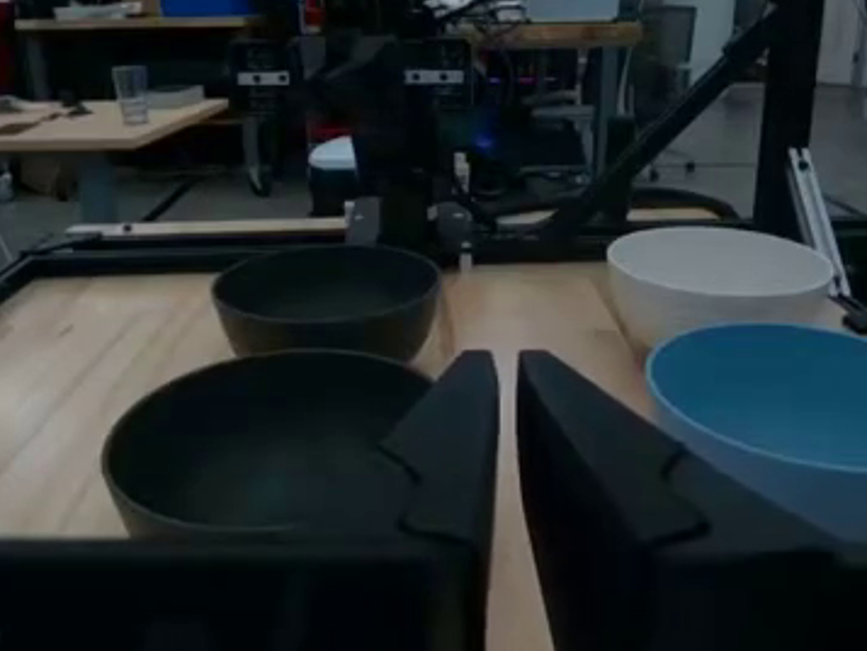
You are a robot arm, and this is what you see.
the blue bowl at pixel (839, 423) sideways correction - 0.201 m to the right
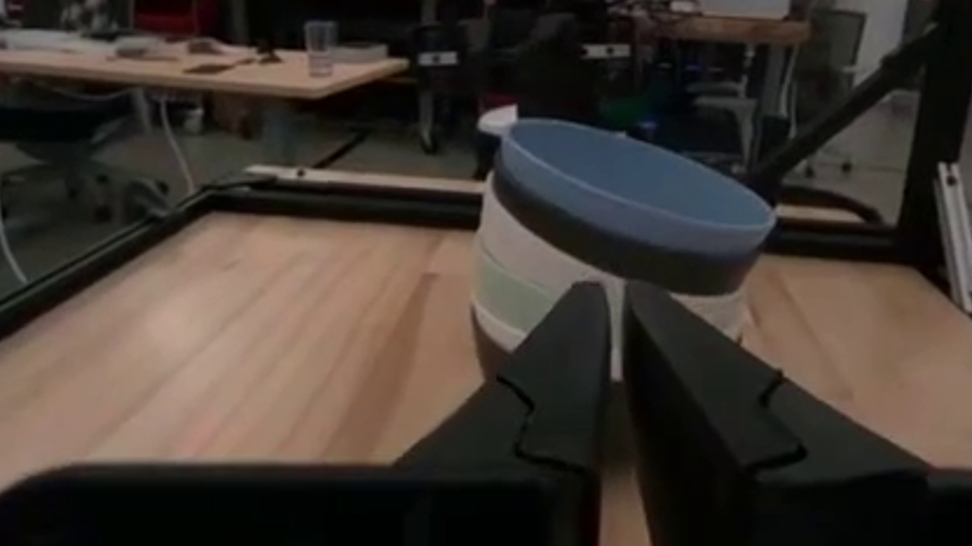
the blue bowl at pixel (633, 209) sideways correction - 0.023 m to the right
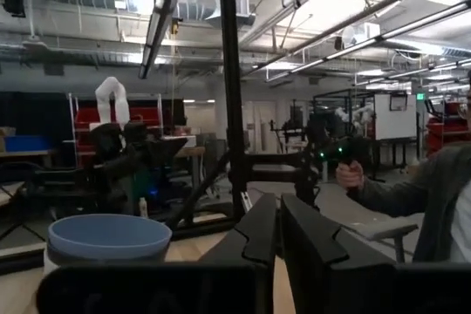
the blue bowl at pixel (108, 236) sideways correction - 0.234 m to the left
